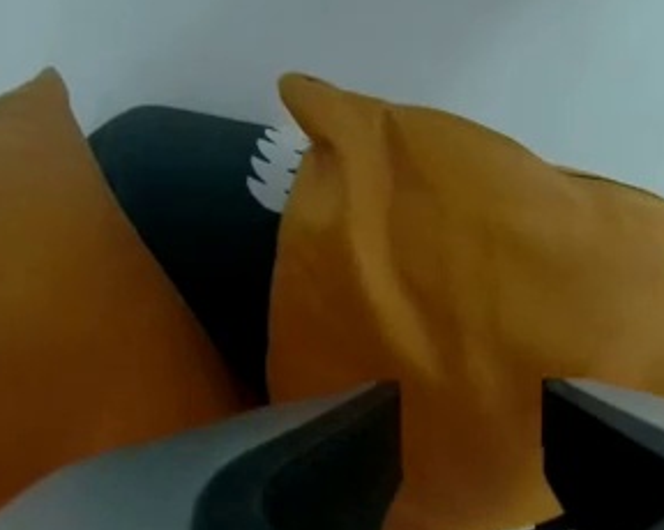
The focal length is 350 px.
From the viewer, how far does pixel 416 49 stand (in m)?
0.249

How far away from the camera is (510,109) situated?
267 mm

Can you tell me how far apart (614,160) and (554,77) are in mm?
132

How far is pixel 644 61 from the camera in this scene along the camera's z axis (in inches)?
8.24

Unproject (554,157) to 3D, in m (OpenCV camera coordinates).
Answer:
(0.221, -0.108, 0.290)

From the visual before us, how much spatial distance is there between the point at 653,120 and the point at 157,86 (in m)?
0.505

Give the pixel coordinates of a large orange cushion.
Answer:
(515, 286)

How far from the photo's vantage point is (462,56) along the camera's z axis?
0.246 m

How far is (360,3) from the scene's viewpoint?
0.233 metres

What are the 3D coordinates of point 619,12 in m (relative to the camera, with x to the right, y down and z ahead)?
(0.246, -0.236, 0.189)

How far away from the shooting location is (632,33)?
0.197 metres

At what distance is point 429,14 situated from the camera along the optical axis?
23.0 cm

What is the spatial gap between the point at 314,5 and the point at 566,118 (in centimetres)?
25.6

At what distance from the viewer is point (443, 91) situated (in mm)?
267
